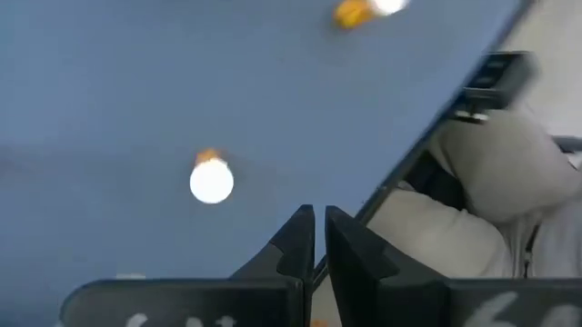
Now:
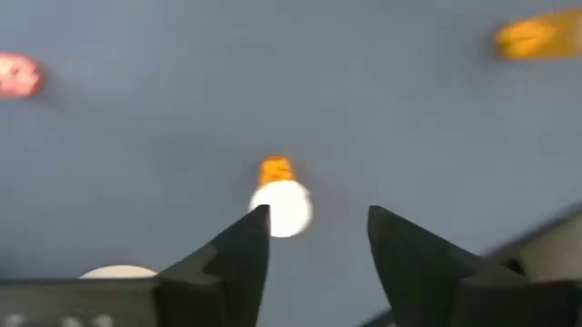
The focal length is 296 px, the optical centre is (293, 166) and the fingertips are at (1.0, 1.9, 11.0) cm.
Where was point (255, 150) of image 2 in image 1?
[184, 149]
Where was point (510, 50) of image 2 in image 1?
[345, 23]
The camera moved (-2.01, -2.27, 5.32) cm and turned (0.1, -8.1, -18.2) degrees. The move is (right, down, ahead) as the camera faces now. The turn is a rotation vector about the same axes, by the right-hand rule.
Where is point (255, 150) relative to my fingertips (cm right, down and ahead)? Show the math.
Same point in image 1: (184, 149)
Lens distortion: small
Without the rotation = (184, 149) rotated by (-0.1, 8.1, 18.2) degrees = (239, 125)
Disparity in y = 125 - 150 = -25 px
Pixels from centre = 125 - 166 = -41 px
Depth = (focal length × move down - pixels from centre × move ahead) / disparity = (296 × (-2.27) - (-41) × 5.32) / (-25) = (-671.92 - (-218.12)) / (-25) = -453.8 / (-25) = 18.2 cm
Right of the camera = (x - centre x) × depth / focal length = (255 - 293) × 18.2 / 296 = -2.3 cm
Down from the camera = (y - centre y) × depth / focal length = (150 - 166) × 18.2 / 296 = -1.0 cm
Offset = (right, down, depth) - fingertips = (-2.3, -1.0, 18.2) - (1.0, 1.9, 11.0) = (-3.3, -2.9, 7.2) cm
Would the fingertips close on that exact spot? no
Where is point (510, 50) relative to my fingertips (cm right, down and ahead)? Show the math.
Same point in image 1: (345, 23)
Lens distortion: small
Without the rotation = (345, 23) rotated by (-0.1, 8.1, 18.2) degrees = (434, 48)
Disparity in x = 434 - 510 = -76 px
Pixels from centre = 434 - 293 = 141 px
Depth = (focal length × move right - pixels from centre × move ahead) / disparity = (296 × (-2.01) - 141 × 5.32) / (-76) = (-594.96 - 750.12) / (-76) = -1345.08 / (-76) = 17.7 cm
Right of the camera ≈ 13.2 cm
Down from the camera ≈ -7.0 cm
Offset = (right, down, depth) - fingertips = (13.2, -7.0, 17.7) - (1.0, 1.9, 11.0) = (12.2, -8.9, 6.7) cm
Would the fingertips close on that exact spot? no
